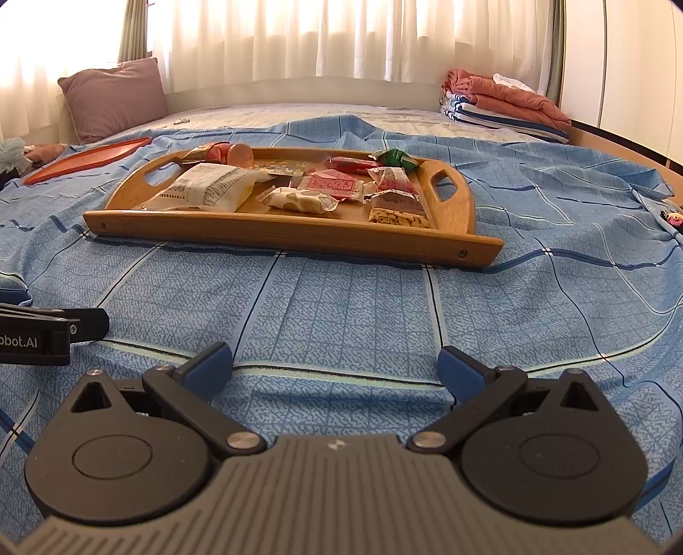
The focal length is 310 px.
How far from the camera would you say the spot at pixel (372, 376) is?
14.1 cm.

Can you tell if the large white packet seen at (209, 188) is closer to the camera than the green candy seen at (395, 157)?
Yes

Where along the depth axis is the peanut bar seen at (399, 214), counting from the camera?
Roughly 25.8 cm.

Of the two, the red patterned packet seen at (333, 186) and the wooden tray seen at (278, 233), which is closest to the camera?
Looks like the wooden tray.

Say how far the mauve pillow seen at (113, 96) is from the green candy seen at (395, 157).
146.9 cm

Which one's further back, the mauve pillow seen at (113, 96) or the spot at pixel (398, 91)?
Looks like the spot at pixel (398, 91).

